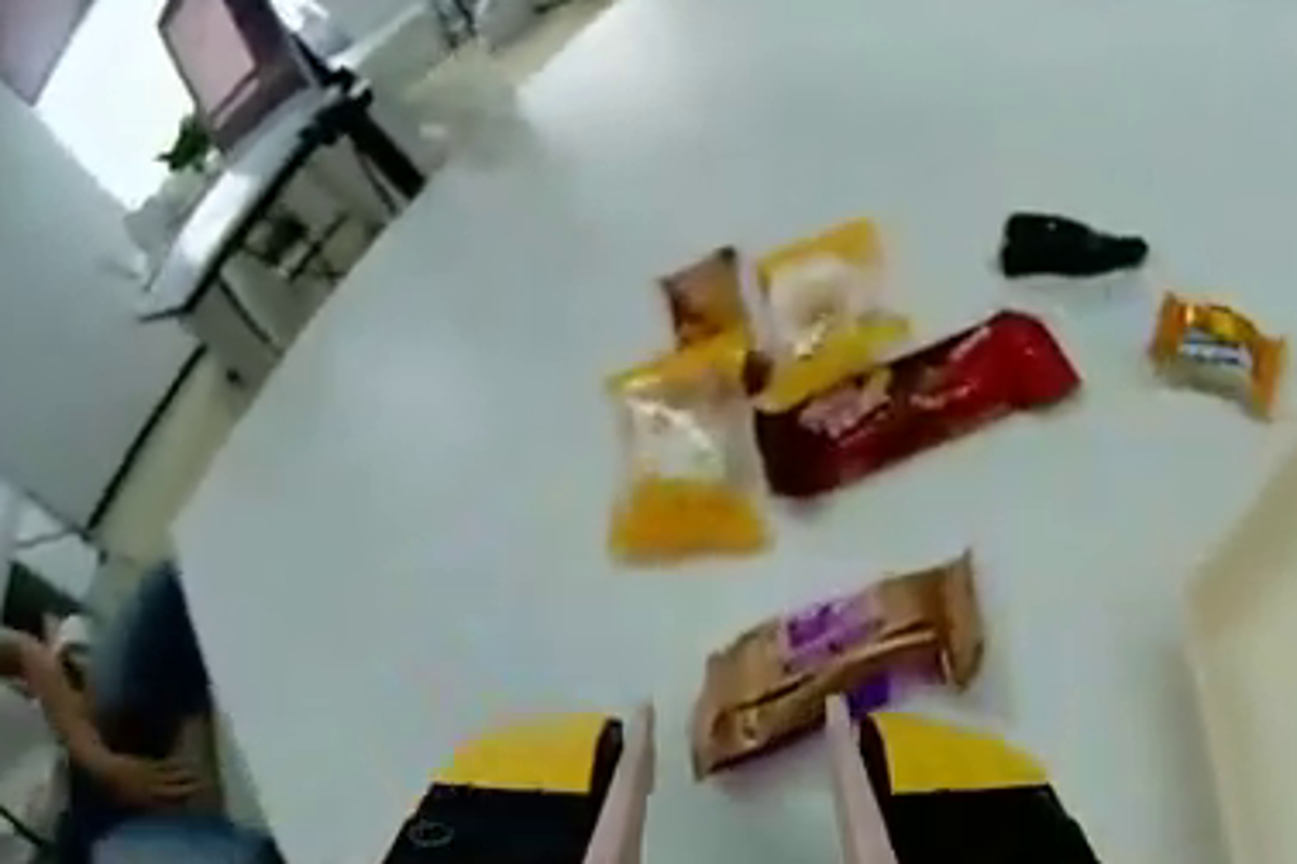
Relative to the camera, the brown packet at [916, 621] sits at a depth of 15.7 centimetres.
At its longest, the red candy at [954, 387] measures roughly 9.4 centimetres.
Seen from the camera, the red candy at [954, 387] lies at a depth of 20.1 centimetres.
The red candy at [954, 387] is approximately 2.8 centimetres in width.
